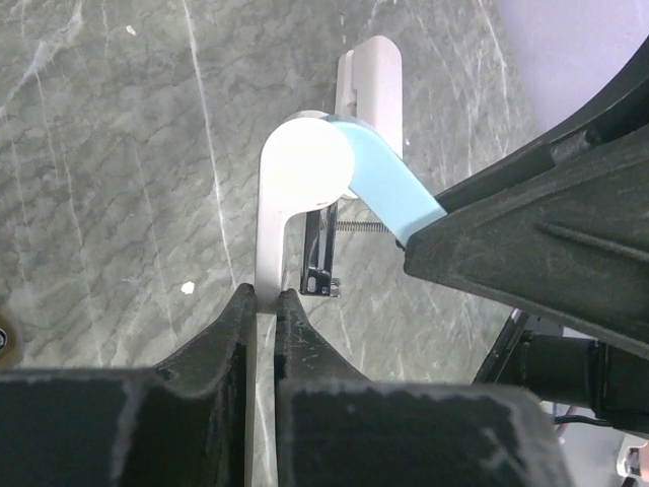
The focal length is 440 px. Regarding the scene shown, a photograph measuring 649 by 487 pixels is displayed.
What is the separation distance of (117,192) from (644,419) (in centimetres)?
40.2

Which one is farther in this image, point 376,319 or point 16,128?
point 376,319

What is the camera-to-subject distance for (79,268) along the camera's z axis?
0.18 metres

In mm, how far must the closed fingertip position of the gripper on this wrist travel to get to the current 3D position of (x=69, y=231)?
102

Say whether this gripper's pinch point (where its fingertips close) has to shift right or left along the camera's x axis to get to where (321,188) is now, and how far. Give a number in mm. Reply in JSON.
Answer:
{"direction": "right", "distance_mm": 18}

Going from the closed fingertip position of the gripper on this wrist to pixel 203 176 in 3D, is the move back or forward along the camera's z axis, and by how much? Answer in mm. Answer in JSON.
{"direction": "forward", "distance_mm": 82}

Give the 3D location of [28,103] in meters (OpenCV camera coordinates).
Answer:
(-0.126, -0.059, 0.175)

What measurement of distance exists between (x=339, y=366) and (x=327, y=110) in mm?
244

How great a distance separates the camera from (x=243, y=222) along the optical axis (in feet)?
0.81

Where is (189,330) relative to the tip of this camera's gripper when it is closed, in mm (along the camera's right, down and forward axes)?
(-50, 25, 68)

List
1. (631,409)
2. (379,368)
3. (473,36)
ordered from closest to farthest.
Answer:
(379,368) → (631,409) → (473,36)

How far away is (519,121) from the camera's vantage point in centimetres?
51.8

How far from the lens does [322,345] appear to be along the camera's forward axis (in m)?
0.10

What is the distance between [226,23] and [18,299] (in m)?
0.18

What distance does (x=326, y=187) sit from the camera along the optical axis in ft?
0.39

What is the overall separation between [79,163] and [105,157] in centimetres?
1.2

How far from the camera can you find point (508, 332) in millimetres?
447

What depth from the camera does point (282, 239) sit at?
0.13 m

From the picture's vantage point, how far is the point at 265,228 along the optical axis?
125mm

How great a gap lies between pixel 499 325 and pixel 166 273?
0.34m

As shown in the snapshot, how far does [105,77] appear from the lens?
0.652ft

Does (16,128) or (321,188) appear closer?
(321,188)

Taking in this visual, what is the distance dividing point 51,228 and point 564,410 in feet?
1.59

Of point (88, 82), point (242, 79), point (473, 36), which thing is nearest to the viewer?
point (88, 82)

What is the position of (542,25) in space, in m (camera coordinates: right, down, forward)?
(0.259, -0.260, 0.543)

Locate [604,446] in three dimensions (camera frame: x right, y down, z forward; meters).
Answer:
(0.371, 0.271, 0.607)

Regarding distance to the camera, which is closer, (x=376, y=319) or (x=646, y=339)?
(x=646, y=339)
